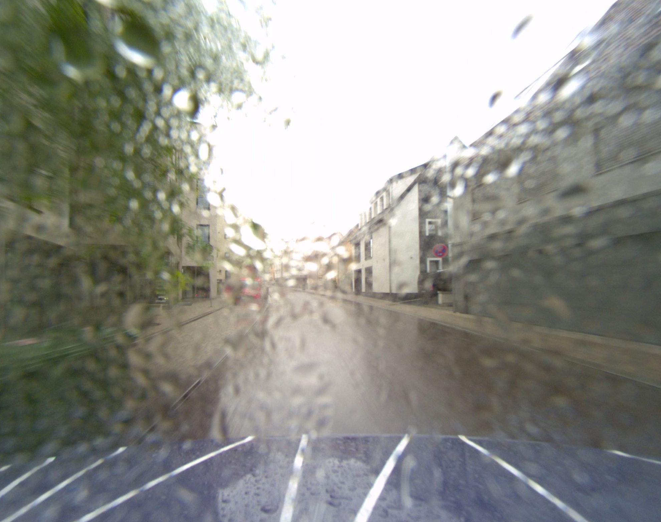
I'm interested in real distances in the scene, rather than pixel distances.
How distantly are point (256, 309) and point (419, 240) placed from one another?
473 inches

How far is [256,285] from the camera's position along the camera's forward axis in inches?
830

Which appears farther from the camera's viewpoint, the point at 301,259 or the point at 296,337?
the point at 301,259

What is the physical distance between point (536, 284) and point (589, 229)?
2.19m

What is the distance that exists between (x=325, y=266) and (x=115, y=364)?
2013 inches

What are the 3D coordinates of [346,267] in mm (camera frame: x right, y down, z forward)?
(1855, 957, 41319)

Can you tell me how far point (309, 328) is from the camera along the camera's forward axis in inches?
411

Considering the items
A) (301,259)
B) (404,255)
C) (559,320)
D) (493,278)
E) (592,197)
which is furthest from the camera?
(301,259)

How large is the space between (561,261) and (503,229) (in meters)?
2.42

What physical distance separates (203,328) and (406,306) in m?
12.3

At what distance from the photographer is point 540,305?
942 centimetres

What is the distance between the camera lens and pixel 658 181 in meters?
6.74

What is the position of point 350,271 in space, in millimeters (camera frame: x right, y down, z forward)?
(2113, 1328, 35716)

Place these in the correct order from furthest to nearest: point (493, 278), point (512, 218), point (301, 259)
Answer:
1. point (301, 259)
2. point (493, 278)
3. point (512, 218)

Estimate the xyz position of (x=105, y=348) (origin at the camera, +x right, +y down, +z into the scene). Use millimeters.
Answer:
(-2210, 851, 2747)

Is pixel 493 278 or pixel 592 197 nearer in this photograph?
pixel 592 197

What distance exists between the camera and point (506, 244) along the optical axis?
1056 cm

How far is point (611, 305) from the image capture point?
296 inches

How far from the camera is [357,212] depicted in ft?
105

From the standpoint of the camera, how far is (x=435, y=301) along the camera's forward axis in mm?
19676

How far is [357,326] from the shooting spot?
35.1ft

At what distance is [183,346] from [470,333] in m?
8.25

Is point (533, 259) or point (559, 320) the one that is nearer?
point (559, 320)
